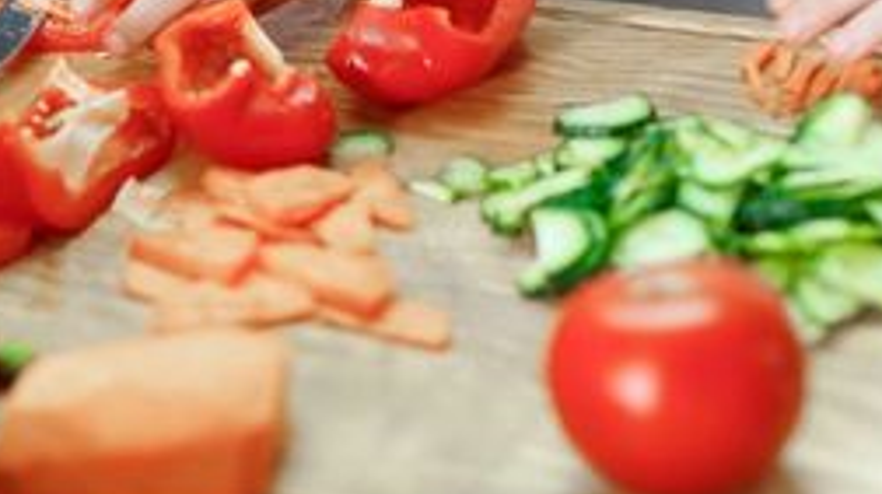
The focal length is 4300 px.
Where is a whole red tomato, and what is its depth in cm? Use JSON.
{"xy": [677, 380], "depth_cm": 108.9}
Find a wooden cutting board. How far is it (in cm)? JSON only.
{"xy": [481, 422], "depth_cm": 117.2}
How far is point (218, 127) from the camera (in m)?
1.33
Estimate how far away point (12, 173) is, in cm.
128.7
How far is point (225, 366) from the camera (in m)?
1.15
